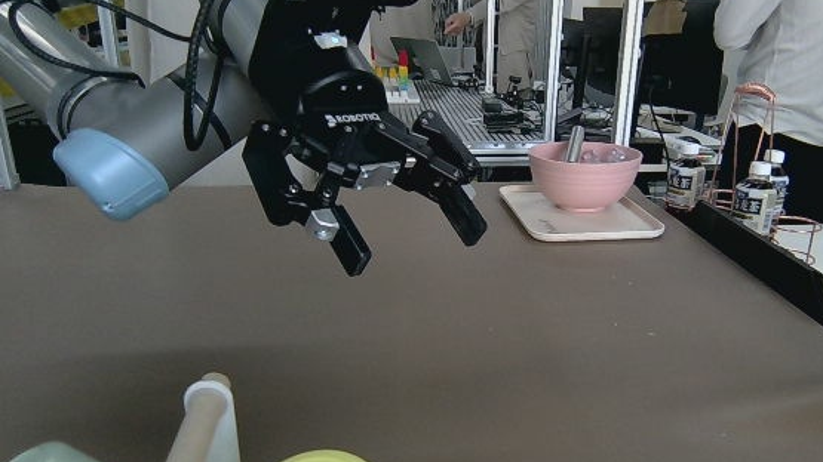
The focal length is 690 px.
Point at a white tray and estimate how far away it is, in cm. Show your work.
Pixel: (625, 221)
Opposite edges: (512, 210), (664, 229)
Apparent span = sqrt((664 - 512)^2 + (229 - 210)^2) = 153 px
Actual span ≈ 25.9 cm
Depth = focal length * actual span / apparent span = 690 * 25.9 / 153 = 116.8 cm
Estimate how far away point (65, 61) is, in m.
0.475
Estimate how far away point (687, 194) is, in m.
1.218
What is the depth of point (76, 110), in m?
0.471
